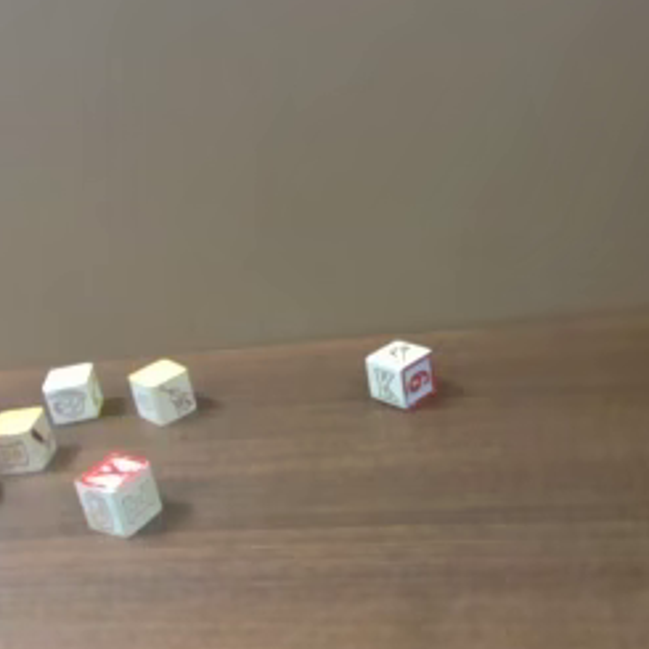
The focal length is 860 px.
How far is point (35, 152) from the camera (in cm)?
61.5
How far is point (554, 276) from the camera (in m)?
0.605
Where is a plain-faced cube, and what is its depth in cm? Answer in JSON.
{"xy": [398, 366], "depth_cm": 52.0}
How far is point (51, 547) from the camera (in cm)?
45.8
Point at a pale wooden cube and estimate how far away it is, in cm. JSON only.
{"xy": [22, 435], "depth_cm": 52.2}
